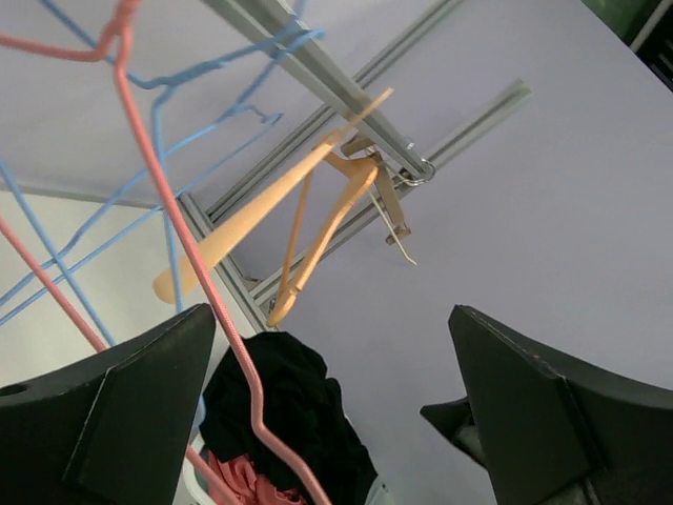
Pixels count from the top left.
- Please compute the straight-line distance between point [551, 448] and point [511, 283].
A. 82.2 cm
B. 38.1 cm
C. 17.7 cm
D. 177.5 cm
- A
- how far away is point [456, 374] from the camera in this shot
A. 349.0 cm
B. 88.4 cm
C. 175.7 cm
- B
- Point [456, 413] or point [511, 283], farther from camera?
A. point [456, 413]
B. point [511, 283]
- B
